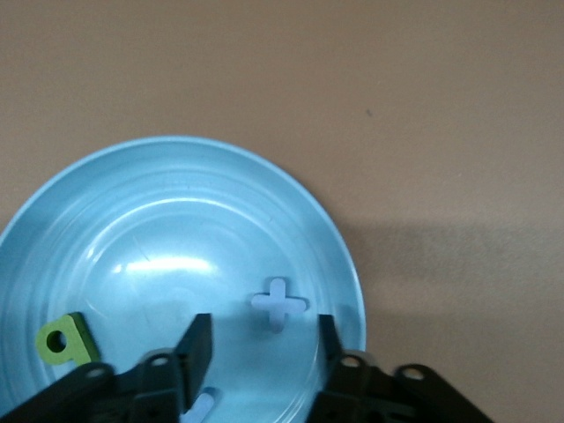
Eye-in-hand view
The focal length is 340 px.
1. am i left of the green letter near column 66, row 340
True or false?
false
2. Camera view: the blue plate near column 176, row 221 left or right of the gripper?
left
3. Along the line the hand is pointing, how far ahead of the fingertips does the blue plate near column 176, row 221 lie?
0.038 m
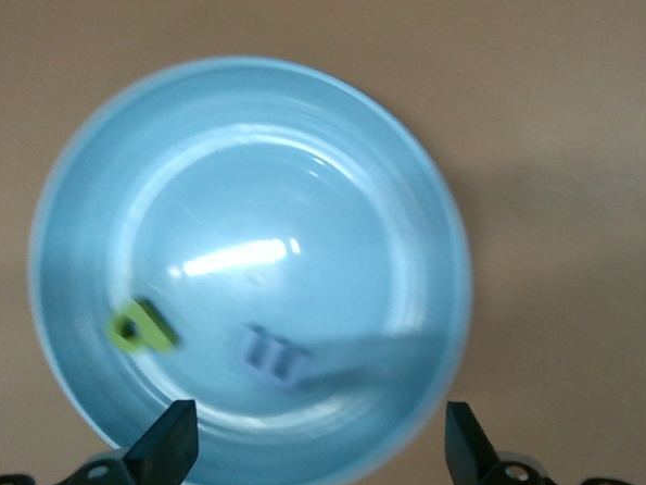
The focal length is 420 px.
4. am i left of the blue plate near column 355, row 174
True or false?
true
5. Along the line the hand is pointing, how far ahead of the fingertips does the blue plate lie?
0.042 m
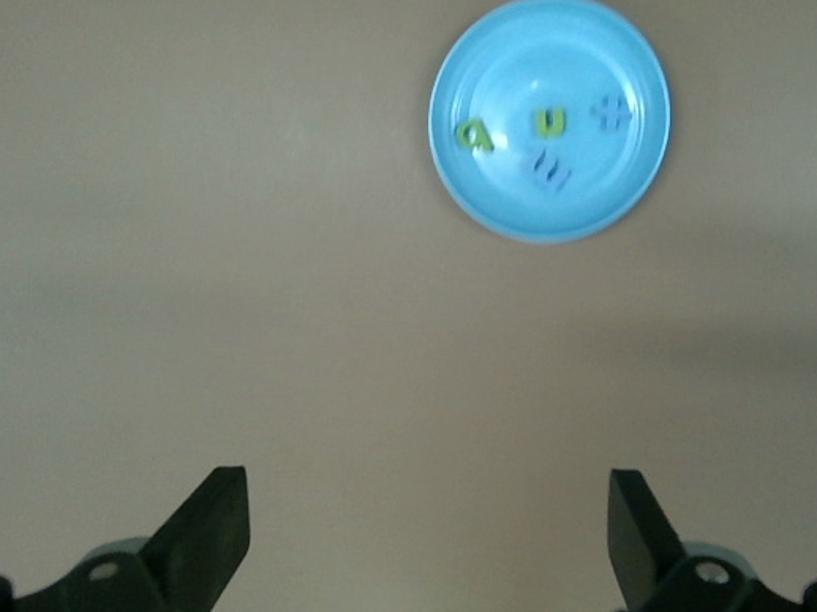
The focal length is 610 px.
6. am i left of the blue plate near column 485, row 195
True or false?
true
7. Along the line the hand is pointing, how far ahead of the fingertips does the blue plate lie?
0.384 m
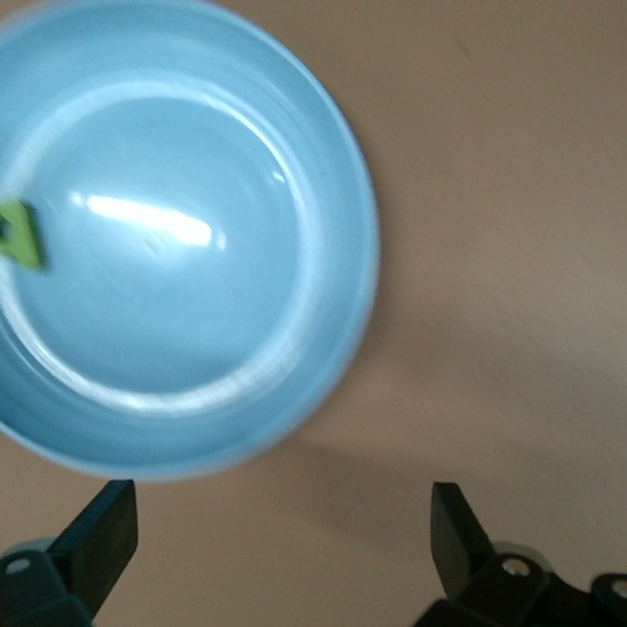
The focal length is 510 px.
8. am i left of the blue plate near column 154, row 302
True or false?
false
9. Along the line the hand is pointing, how far ahead of the fingertips does the blue plate near column 154, row 302 lie?
0.072 m
